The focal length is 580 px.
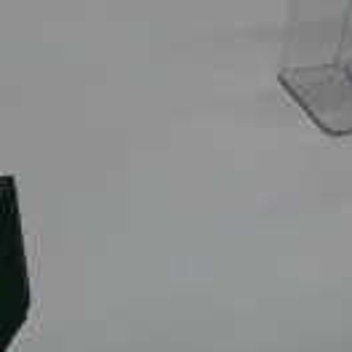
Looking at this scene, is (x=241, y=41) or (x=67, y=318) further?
(x=241, y=41)

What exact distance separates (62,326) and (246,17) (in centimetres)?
24.0

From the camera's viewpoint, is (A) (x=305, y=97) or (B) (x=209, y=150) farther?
(A) (x=305, y=97)

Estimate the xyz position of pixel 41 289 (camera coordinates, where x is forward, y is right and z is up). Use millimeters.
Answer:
(209, -46, -39)

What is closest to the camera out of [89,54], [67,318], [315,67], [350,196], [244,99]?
[67,318]

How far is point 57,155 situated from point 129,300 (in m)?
0.083

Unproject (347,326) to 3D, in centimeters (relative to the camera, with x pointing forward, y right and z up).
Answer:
(19.9, 6.1, -5.4)

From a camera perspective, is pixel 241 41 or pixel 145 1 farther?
pixel 145 1

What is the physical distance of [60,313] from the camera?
0.663 ft

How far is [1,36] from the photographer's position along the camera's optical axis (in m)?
0.331

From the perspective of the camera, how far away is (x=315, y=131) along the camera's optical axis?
0.282 metres

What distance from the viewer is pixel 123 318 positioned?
0.201 m

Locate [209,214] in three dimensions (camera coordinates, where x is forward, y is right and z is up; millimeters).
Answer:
(238, 14, -16)

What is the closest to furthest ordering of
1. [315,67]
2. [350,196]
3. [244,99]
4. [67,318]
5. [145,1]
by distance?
[67,318]
[350,196]
[315,67]
[244,99]
[145,1]

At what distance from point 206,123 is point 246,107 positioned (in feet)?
0.084

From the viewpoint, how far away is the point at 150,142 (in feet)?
0.887

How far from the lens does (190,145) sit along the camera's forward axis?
10.65 inches

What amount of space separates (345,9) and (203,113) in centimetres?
8.4

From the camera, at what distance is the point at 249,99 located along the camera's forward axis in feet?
0.983

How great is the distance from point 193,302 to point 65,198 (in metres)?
0.071

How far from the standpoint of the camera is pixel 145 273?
215 millimetres

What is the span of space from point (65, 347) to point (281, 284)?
79 mm

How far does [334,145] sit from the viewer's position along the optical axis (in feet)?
0.905
